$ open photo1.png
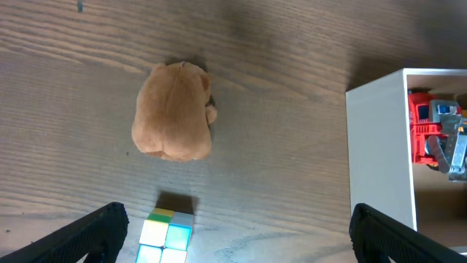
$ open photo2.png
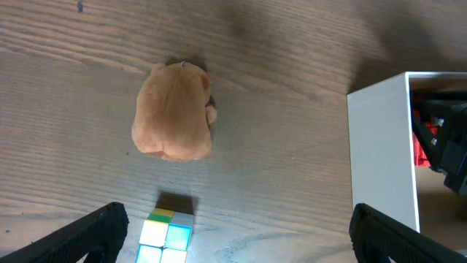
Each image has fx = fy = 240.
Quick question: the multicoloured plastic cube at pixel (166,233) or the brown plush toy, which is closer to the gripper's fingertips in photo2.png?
The brown plush toy.
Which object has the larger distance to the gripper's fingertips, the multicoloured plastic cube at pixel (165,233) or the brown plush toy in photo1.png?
The multicoloured plastic cube.
